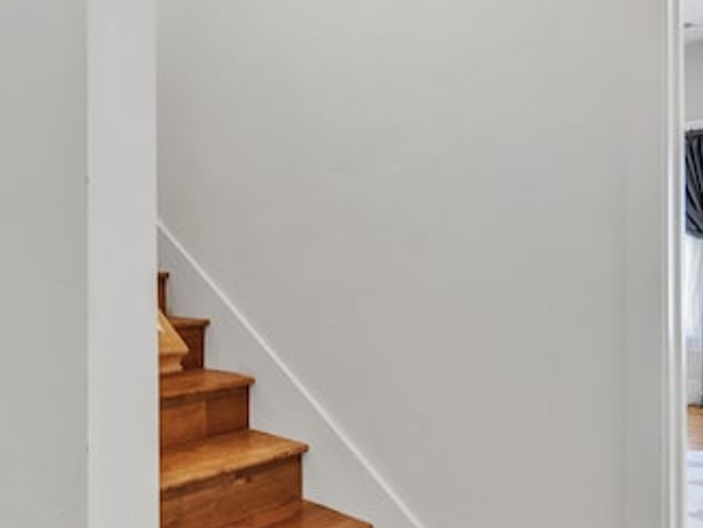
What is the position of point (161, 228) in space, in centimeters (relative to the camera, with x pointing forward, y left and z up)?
(265, 78, 14)

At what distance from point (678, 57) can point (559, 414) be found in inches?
32.1

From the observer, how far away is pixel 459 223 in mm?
1841

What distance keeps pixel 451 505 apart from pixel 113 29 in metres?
1.47

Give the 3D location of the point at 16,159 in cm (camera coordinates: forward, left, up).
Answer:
(106, 57, 18)

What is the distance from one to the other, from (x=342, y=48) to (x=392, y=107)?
27 cm

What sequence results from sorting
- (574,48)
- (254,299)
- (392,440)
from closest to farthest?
(574,48), (392,440), (254,299)

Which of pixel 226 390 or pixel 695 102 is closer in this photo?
pixel 226 390

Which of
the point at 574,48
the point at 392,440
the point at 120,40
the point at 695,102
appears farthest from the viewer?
the point at 695,102

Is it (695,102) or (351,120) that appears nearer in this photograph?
(351,120)

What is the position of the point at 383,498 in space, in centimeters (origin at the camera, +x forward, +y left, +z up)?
(196, -8, -66)

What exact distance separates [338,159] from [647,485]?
1.14m

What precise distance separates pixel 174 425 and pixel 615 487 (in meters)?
1.17

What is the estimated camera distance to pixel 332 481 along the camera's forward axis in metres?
2.07

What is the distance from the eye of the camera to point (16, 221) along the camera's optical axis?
1060mm

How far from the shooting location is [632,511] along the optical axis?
157 cm

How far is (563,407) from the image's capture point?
1.69 meters

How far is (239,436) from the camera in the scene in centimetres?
219

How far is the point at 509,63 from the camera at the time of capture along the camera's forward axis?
1758 mm

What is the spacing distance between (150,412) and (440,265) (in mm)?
1050

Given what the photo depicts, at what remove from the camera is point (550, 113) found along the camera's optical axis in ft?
5.59

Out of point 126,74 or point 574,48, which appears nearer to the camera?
point 126,74

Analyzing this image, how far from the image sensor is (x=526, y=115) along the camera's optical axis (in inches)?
68.3
